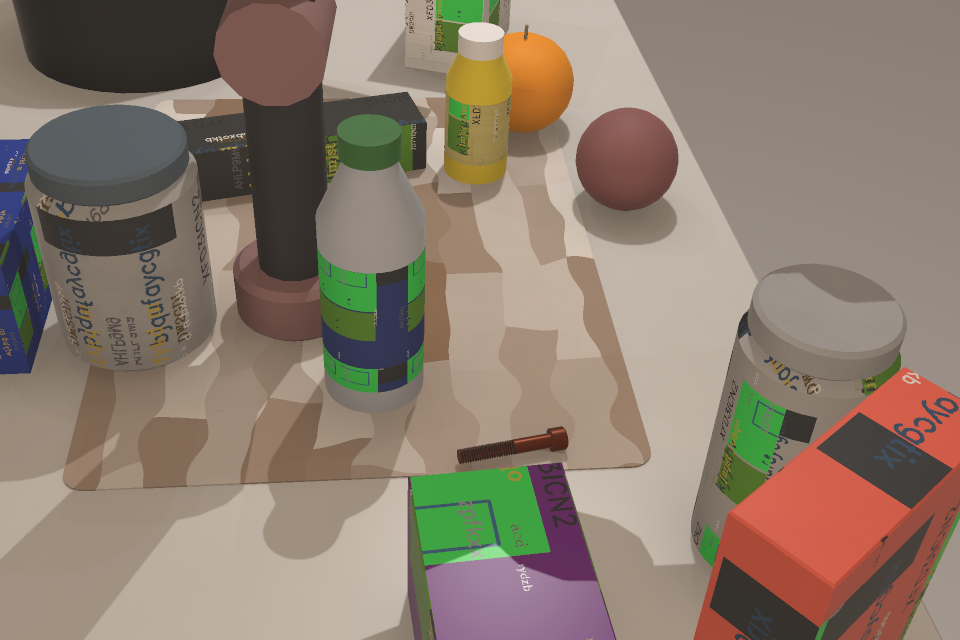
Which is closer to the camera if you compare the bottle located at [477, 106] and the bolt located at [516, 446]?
the bolt
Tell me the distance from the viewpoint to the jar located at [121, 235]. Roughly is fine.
~56 cm
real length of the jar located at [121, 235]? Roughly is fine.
~14 cm
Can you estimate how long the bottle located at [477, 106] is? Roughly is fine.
~11 cm
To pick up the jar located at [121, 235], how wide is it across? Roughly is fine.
~8 cm
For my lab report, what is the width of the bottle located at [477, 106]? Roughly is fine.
~4 cm
